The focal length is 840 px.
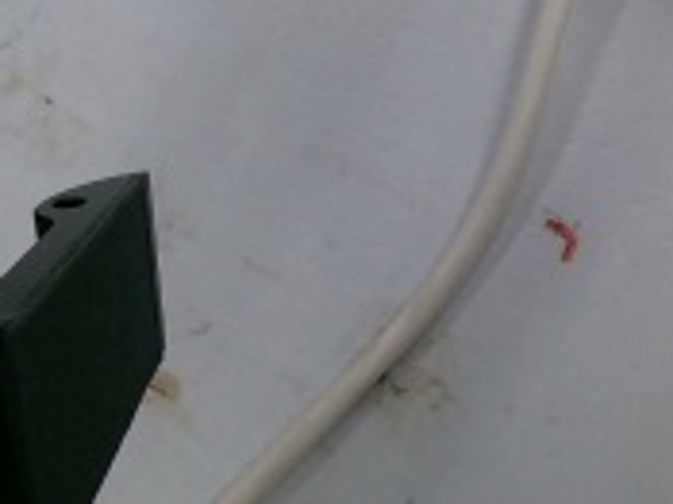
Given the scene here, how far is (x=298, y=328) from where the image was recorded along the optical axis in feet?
0.702

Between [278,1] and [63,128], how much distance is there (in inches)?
2.65

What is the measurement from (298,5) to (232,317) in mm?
83

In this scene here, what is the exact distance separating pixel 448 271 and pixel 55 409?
0.448ft

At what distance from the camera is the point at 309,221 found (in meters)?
0.214

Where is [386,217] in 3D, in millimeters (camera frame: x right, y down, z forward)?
(13, -9, 210)

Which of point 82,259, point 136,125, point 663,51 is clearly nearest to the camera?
point 82,259

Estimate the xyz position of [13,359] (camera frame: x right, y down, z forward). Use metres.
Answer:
(-0.027, 0.009, 0.073)

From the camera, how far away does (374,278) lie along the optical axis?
0.211 metres

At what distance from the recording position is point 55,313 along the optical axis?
8.1 cm

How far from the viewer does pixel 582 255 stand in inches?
7.96

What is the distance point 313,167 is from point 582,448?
3.79 inches

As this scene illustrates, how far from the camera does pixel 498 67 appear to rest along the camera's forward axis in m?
0.206

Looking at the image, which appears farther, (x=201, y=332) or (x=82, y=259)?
(x=201, y=332)

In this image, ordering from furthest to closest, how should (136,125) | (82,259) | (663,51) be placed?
(136,125)
(663,51)
(82,259)

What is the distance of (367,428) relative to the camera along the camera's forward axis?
0.691 feet

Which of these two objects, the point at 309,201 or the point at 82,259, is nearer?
the point at 82,259

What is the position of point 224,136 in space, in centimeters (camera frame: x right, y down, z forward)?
(-2.9, -3.0, 21.8)

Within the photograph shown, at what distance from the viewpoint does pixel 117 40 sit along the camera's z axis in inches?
8.79

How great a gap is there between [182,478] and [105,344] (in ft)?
0.442

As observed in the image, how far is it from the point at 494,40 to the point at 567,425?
0.318 ft

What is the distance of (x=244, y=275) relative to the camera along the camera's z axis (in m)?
0.217

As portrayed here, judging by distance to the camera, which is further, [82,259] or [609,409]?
[609,409]
